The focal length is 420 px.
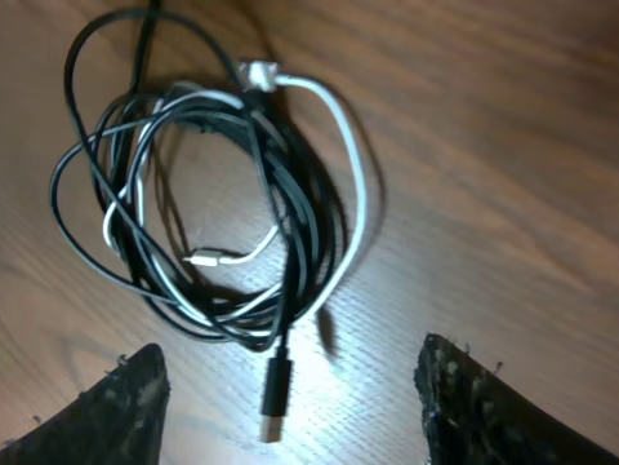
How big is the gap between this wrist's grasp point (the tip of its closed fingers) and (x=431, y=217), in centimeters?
13.4

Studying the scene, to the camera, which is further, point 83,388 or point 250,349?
point 83,388

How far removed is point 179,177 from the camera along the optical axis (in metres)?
0.249

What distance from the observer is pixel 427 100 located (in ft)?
0.645

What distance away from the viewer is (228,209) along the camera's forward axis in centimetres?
24.2

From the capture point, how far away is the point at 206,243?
0.823 feet

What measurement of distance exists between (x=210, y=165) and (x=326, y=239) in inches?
3.18

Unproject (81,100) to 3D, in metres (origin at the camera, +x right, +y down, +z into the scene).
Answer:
(-0.150, -0.087, 0.265)

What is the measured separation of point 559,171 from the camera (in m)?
0.184

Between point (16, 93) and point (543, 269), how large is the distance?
347 millimetres

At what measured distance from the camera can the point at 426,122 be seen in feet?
0.651

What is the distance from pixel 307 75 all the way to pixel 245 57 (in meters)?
0.037

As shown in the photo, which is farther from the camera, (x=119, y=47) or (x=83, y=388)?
(x=83, y=388)

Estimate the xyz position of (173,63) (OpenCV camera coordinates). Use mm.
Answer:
(-79, -98, 238)

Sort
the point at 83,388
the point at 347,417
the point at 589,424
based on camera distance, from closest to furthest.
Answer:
the point at 589,424
the point at 347,417
the point at 83,388

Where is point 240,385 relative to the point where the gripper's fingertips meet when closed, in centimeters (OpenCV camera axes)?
(-3.7, 6.1, 16.5)

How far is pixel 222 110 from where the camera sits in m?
0.215

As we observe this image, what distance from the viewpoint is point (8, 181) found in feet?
0.990

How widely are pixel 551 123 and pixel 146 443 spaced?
0.624ft

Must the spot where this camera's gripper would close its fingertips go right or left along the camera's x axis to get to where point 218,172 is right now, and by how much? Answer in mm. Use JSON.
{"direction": "left", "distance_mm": 47}

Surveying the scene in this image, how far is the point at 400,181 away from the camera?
207 millimetres

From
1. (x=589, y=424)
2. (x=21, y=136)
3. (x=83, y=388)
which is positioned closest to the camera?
(x=589, y=424)

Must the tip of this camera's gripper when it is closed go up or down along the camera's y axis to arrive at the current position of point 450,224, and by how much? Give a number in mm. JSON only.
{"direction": "up", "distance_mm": 38}

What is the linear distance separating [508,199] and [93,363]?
296 millimetres

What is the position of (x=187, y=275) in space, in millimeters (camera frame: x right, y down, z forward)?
(-77, 27, 260)

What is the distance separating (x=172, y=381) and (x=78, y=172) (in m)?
0.157

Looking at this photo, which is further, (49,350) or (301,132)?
(49,350)
